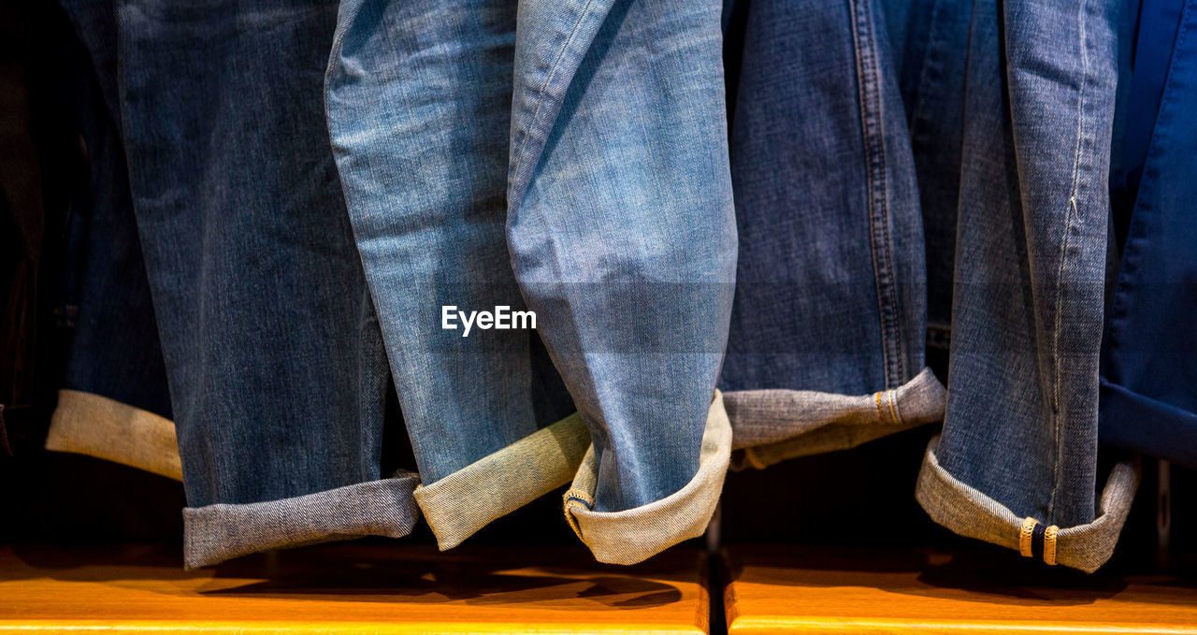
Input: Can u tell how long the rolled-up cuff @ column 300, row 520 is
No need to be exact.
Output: Probably 7 inches.
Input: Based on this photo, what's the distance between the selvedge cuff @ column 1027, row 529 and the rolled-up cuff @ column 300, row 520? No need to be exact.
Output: I'd say 21 inches.
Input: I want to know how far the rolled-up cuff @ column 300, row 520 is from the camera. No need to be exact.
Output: About 31 inches from the camera.
